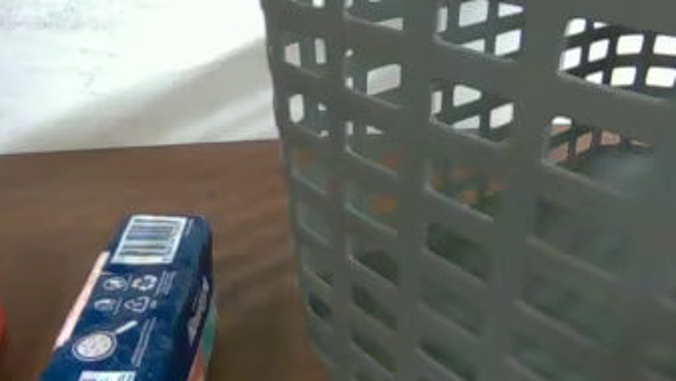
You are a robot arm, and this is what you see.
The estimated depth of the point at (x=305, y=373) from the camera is three hundred fifty-two millimetres.
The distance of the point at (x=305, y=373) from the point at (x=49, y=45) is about three hundred seventy-five millimetres.
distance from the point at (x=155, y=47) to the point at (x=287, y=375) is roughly three hundred thirty-eight millimetres
